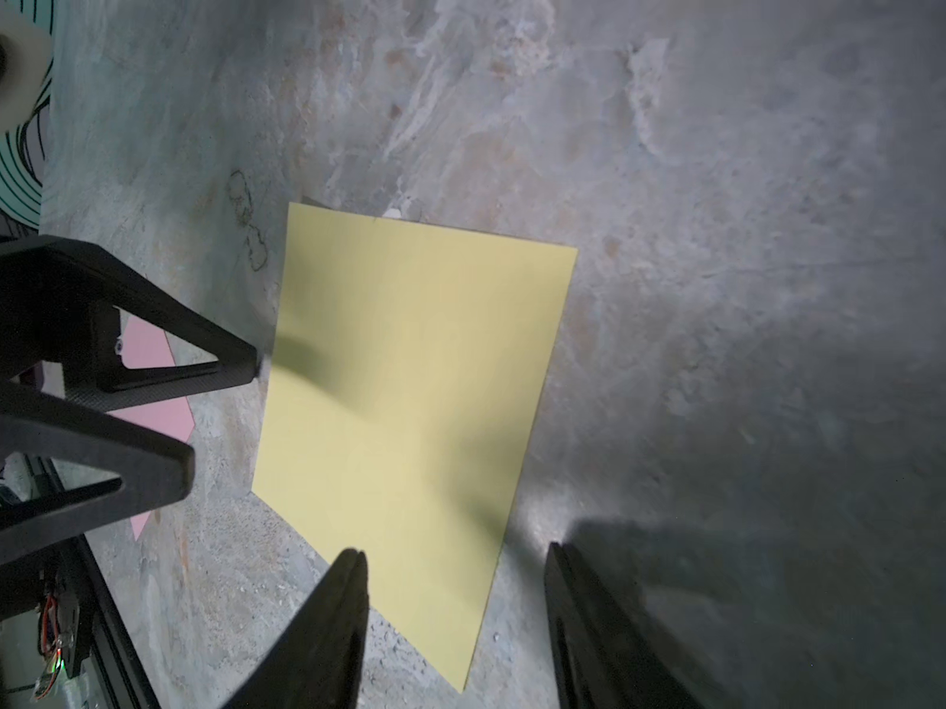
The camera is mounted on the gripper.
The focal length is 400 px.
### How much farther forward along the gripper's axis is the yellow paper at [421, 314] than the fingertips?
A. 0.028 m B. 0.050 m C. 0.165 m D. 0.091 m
B.

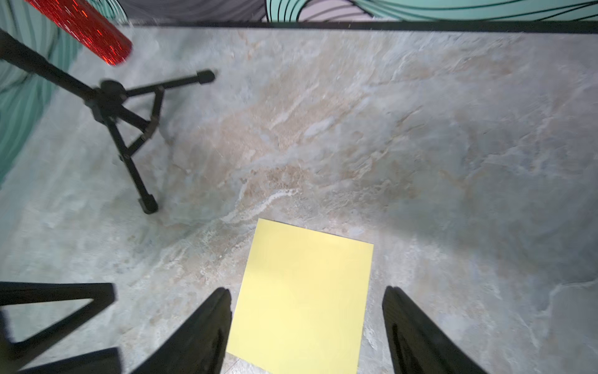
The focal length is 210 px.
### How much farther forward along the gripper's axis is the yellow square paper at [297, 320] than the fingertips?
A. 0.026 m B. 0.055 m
B.

